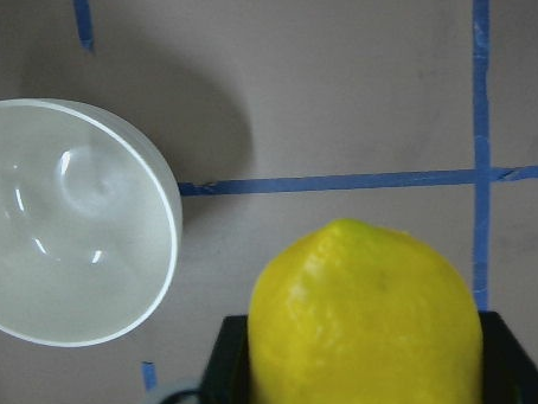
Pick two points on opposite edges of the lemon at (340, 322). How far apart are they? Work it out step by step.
True span: about 5.8 cm
Opposite edges: (249, 322), (479, 322)
Apparent span = 479 - 249 = 230 px
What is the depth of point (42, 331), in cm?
33.5
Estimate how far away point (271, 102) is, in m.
0.351
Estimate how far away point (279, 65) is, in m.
0.344
